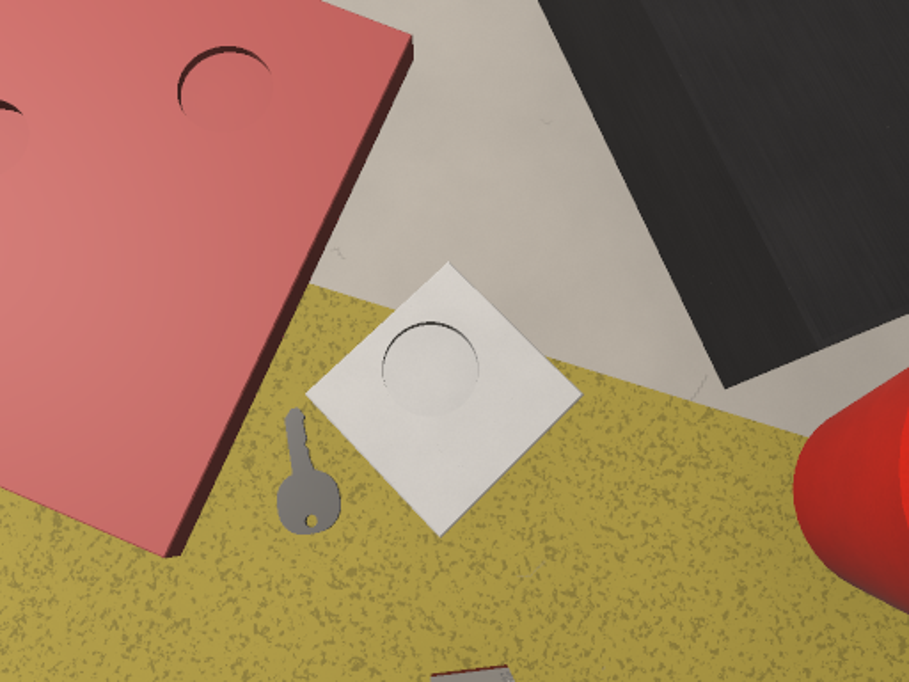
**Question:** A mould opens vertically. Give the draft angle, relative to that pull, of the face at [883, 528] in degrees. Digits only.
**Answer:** 9

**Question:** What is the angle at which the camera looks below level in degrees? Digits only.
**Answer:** 77

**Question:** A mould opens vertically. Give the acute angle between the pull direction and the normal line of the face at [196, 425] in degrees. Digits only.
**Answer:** 0

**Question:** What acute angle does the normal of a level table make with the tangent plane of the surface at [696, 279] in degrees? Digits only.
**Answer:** 0

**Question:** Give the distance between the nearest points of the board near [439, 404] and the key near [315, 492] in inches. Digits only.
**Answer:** 0.2

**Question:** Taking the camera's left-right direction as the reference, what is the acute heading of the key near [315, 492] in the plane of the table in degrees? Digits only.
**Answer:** 79

